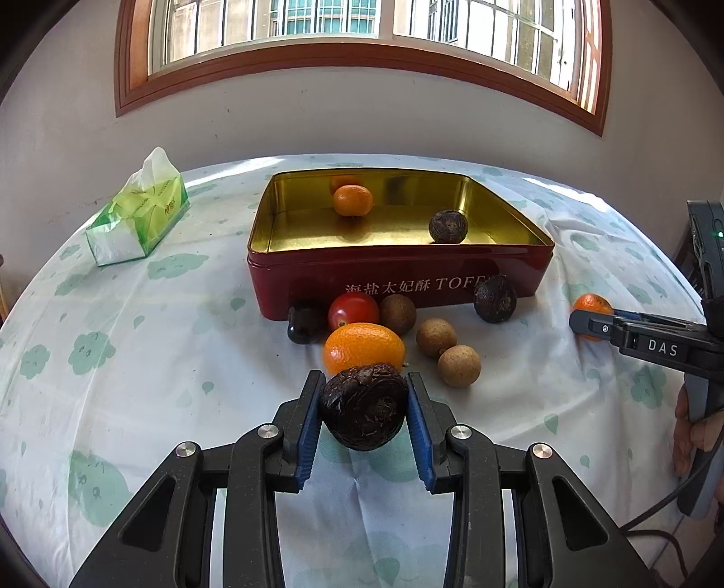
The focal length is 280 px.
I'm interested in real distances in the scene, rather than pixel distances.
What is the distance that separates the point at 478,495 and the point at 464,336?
0.438 feet

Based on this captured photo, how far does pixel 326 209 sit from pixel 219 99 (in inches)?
21.07

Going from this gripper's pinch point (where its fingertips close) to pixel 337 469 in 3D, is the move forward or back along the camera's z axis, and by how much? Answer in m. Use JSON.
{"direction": "back", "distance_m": 0.018}

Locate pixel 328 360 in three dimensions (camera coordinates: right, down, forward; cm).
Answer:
(-1.7, 2.6, 13.4)

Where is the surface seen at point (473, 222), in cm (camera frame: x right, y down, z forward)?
(13.5, -10.3, 31.3)

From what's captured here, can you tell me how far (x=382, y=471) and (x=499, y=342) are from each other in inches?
4.59

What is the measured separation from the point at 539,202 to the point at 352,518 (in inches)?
21.84

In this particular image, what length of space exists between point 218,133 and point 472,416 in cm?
77.4

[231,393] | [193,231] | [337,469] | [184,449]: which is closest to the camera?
[184,449]

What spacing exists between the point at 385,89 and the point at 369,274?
619mm

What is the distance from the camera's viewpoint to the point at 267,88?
0.485 m

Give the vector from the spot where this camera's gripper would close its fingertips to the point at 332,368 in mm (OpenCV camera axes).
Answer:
(-15, -5, 2)

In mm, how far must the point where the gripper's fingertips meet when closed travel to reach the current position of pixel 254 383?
63

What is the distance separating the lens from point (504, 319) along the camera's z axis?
183 millimetres

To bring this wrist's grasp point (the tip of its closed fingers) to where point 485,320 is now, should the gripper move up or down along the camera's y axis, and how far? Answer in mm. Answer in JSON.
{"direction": "up", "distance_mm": 25}

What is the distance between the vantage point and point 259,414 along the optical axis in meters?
0.130

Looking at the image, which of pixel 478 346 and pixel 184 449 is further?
pixel 478 346

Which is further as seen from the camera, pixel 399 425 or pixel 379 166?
pixel 379 166

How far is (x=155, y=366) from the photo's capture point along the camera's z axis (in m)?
0.142

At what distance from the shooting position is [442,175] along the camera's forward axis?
0.304 meters

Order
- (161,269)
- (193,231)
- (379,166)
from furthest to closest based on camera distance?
(379,166)
(193,231)
(161,269)

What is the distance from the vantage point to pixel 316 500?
10.1 cm

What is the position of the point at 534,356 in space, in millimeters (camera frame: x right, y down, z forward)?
(118, 34, 164)

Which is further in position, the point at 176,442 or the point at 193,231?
the point at 193,231

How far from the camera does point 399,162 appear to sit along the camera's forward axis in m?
0.503

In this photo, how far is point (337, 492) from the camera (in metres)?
0.104

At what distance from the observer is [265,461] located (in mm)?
68
